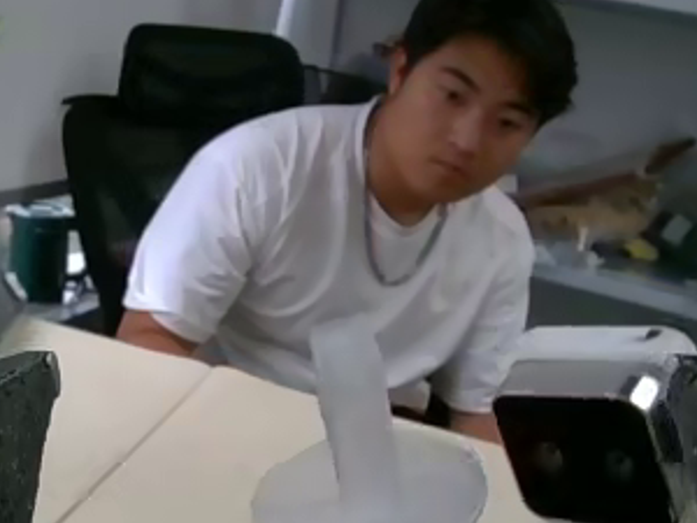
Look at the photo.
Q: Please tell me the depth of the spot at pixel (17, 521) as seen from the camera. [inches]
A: Close to 3.4 in.
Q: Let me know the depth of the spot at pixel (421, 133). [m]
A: About 1.013 m from the camera.
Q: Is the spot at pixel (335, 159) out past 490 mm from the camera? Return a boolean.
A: True
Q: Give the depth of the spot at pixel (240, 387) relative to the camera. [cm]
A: About 73.1 cm.
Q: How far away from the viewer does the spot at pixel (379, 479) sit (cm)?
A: 17.7 cm, roughly.
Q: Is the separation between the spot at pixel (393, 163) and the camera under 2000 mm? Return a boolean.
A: True
